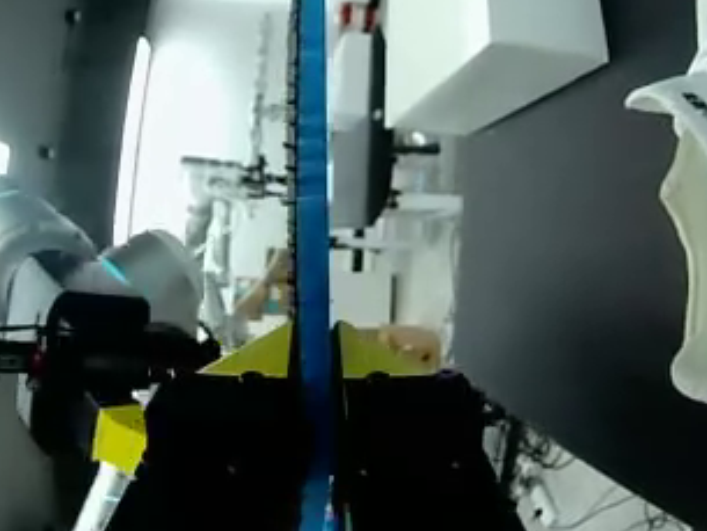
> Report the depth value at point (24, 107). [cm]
about 325.1 centimetres
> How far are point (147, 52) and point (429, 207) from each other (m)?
about 3.998 metres
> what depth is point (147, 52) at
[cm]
about 433.0 centimetres
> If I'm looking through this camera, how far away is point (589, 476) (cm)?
about 142.8 centimetres
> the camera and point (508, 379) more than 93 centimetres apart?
no
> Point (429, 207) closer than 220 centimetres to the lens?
yes
